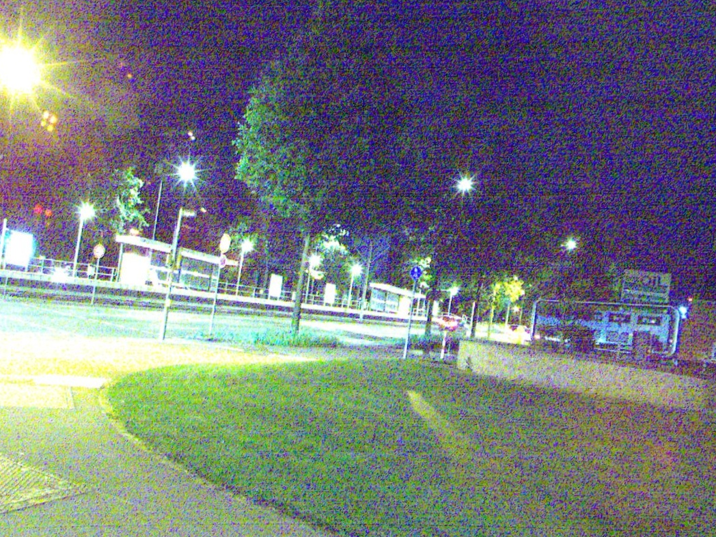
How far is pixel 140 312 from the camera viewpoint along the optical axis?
31.4 m

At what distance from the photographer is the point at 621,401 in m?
7.17

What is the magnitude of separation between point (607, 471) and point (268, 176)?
2173 cm

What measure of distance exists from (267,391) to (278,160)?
1656 centimetres

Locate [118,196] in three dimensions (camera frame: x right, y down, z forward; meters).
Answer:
(-20.67, -6.00, 56.44)

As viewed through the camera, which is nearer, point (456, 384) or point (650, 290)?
point (456, 384)

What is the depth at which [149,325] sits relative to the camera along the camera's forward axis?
25.6 metres

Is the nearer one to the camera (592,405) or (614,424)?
(614,424)

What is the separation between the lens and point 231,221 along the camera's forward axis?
236ft

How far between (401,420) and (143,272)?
141 feet

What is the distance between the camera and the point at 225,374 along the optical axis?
948cm

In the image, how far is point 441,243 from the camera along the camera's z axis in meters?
38.5

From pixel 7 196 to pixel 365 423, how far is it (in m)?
70.9

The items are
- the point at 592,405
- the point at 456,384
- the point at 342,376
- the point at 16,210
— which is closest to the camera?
the point at 592,405

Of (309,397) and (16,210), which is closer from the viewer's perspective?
(309,397)

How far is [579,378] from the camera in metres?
7.90

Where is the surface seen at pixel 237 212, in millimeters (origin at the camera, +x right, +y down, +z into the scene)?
(-13157, -5779, 72134)

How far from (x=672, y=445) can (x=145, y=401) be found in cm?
536

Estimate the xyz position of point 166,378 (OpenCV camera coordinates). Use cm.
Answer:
(-277, 152, 941)

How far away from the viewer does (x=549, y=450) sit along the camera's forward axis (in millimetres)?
5881

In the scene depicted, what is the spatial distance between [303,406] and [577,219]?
196 ft

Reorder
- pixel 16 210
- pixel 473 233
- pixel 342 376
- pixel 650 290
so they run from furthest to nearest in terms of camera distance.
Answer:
pixel 16 210
pixel 650 290
pixel 473 233
pixel 342 376

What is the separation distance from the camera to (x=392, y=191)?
24025 millimetres
